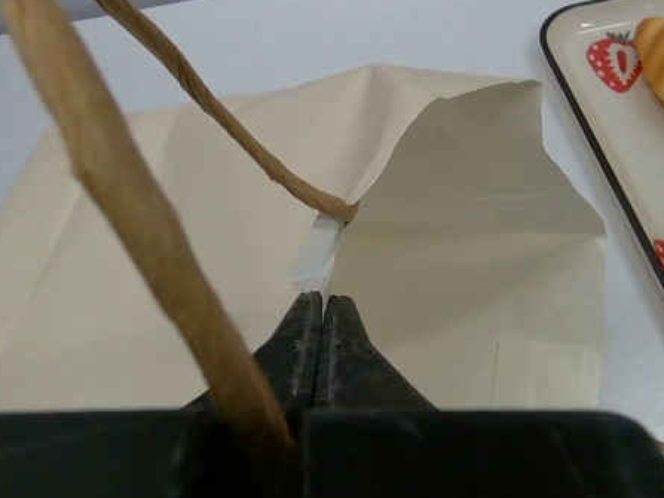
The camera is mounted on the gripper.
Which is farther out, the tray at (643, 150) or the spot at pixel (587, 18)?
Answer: spot at pixel (587, 18)
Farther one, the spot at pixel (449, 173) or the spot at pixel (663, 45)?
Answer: spot at pixel (663, 45)
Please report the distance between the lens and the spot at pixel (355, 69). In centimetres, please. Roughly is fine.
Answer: 50
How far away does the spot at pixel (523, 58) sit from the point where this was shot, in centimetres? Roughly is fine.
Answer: 49
